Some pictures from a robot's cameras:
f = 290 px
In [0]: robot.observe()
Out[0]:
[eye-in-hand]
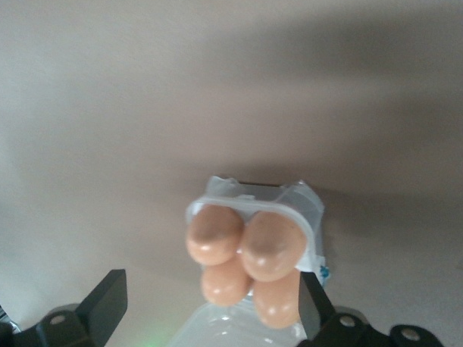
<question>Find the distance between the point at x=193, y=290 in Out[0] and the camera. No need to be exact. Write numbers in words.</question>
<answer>three hundred fifty-two millimetres</answer>
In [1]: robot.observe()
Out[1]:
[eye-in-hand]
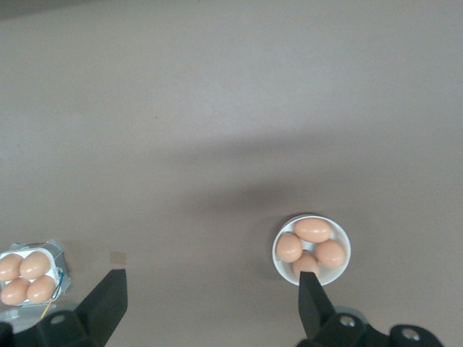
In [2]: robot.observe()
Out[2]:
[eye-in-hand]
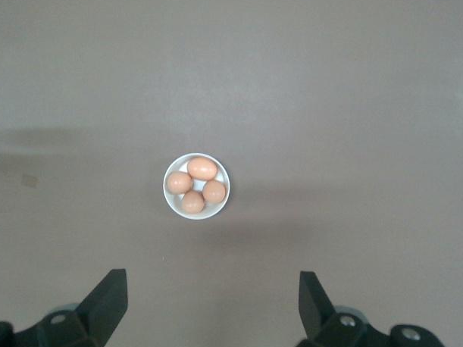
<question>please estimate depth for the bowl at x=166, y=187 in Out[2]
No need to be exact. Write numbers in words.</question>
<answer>five hundred forty-one millimetres</answer>
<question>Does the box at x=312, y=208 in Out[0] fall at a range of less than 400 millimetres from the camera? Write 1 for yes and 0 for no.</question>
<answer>1</answer>
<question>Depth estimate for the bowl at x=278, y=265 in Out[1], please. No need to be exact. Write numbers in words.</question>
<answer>four hundred seventy-one millimetres</answer>
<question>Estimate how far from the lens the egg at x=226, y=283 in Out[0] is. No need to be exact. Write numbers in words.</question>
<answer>two hundred twenty-one millimetres</answer>
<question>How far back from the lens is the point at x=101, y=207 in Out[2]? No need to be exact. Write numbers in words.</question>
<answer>five hundred eighty-two millimetres</answer>
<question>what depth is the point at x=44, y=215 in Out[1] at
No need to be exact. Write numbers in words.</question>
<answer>five hundred twenty-five millimetres</answer>
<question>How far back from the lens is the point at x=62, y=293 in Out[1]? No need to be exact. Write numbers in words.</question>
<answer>five hundred twenty-seven millimetres</answer>
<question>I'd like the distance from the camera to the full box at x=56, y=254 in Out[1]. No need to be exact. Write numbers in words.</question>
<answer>five hundred seventeen millimetres</answer>
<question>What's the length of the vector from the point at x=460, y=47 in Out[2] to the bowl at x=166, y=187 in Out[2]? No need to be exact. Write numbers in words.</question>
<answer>six hundred four millimetres</answer>
